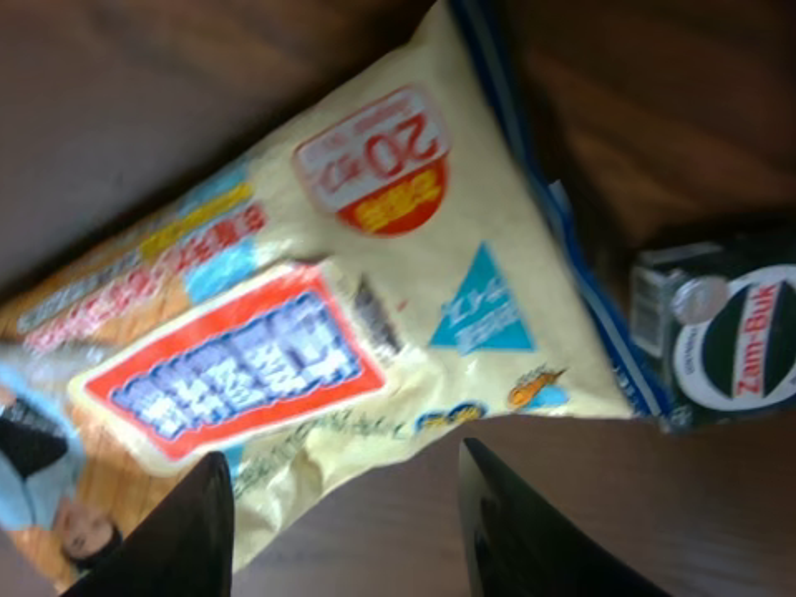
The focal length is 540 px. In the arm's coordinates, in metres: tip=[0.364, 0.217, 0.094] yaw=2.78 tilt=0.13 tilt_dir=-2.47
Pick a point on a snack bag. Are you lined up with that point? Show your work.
Snack bag: at (337, 309)
Spot straight below the gripper: (317, 349)
Error right in the image ≈ 0.006 m
Error up in the image ≈ 0.013 m
Image right, in the arm's axes = (cos(yaw), sin(yaw)) = (cos(2.78), sin(2.78)) = (-0.935, 0.354)
Image up, in the arm's axes = (-sin(yaw), cos(yaw)) = (-0.354, -0.935)
Move = error right · image right + error up · image up = 0.006 · (-0.935, 0.354) + 0.013 · (-0.354, -0.935) = (-0.010, -0.010) m
Target = tip + move = (0.364, 0.217) + (-0.010, -0.010) = (0.354, 0.207) m
Length of the move = √((-0.010)² + (-0.010)²) = 0.014 m
Lined up (within 0.02 m)? 0.014 < 0.02, so yes
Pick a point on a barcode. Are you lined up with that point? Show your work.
Barcode: at (645, 282)
Spot straight below the gripper: (317, 349)
Error right in the image ≈ 0.114 m
Error up in the image ≈ 0.010 m
Image right, in the arm's axes = (cos(yaw), sin(yaw)) = (cos(2.78), sin(2.78)) = (-0.935, 0.354)
Image up, in the arm's axes = (-sin(yaw), cos(yaw)) = (-0.354, -0.935)
Move = error right · image right + error up · image up = 0.114 · (-0.935, 0.354) + 0.010 · (-0.354, -0.935) = (-0.110, 0.031) m
Target = tip + move = (0.364, 0.217) + (-0.110, 0.031) = (0.254, 0.248) m
Length of the move = √((-0.110)² + 0.031²) = 0.114 m
Lined up (within 0.02 m)? 0.114 ≥ 0.02, so no
